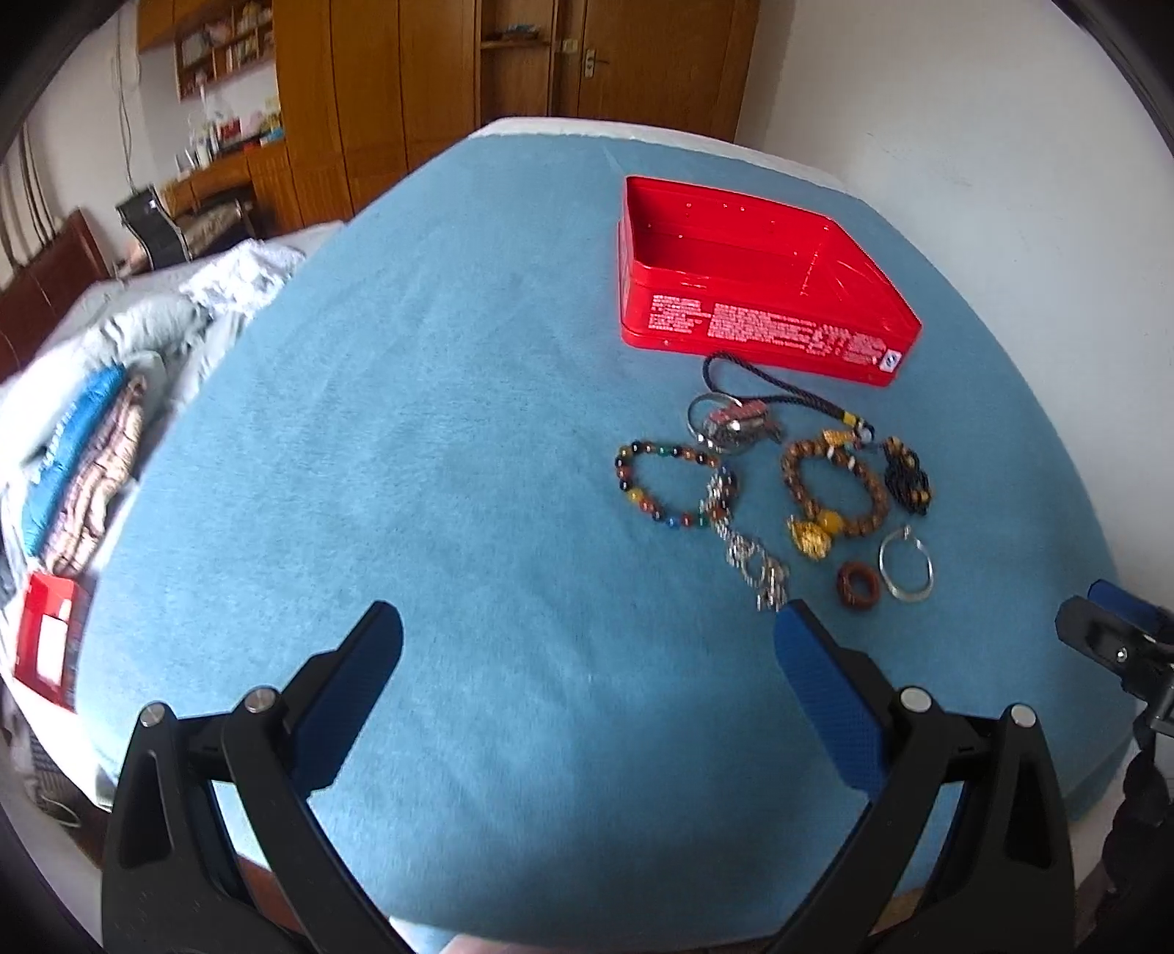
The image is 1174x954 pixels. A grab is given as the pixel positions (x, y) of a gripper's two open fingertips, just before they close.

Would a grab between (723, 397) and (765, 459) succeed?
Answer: Yes

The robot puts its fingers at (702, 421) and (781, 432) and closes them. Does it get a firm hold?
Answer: No

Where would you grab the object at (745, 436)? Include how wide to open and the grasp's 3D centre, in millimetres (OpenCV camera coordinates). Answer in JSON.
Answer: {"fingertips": [[728, 403], [755, 452]], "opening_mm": 42, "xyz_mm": [95, -36, 270]}

